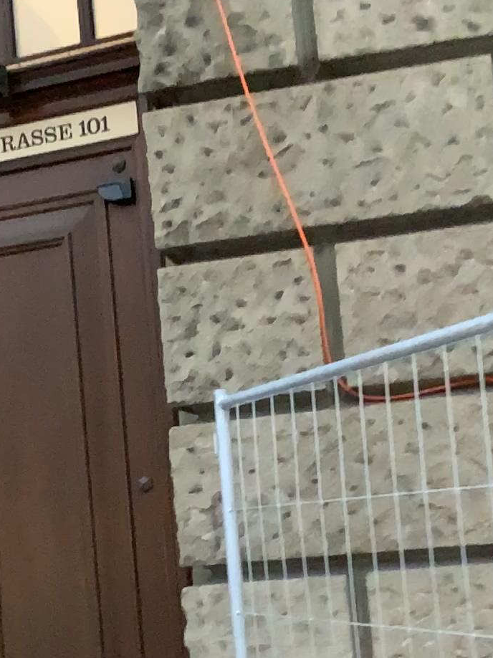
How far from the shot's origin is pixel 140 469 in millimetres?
4405

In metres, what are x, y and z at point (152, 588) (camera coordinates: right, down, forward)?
(-0.37, 1.00, 4.34)

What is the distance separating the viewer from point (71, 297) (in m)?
4.56

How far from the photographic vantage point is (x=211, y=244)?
3.60 meters

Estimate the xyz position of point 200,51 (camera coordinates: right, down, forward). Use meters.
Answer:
(-0.15, -0.87, 3.70)

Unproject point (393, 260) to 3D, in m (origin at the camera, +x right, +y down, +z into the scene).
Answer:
(0.44, -0.20, 3.48)

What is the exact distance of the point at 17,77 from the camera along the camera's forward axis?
4689 millimetres

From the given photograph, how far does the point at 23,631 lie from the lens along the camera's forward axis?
14.6 feet

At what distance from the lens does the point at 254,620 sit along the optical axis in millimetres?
3346

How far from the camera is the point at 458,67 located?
11.7 ft

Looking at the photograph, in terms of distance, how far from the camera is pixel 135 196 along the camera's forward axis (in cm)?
449

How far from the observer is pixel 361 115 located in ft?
11.8
